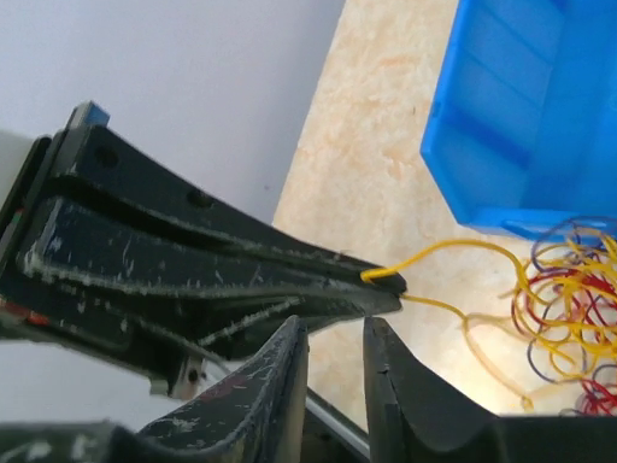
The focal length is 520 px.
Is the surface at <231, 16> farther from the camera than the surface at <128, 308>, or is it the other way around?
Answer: the surface at <231, 16>
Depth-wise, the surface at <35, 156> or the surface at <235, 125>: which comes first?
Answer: the surface at <35, 156>
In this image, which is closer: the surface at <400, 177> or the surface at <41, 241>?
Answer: the surface at <41, 241>
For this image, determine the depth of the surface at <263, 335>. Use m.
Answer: 0.124m
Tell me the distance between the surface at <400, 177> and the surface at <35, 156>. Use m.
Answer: 0.402m
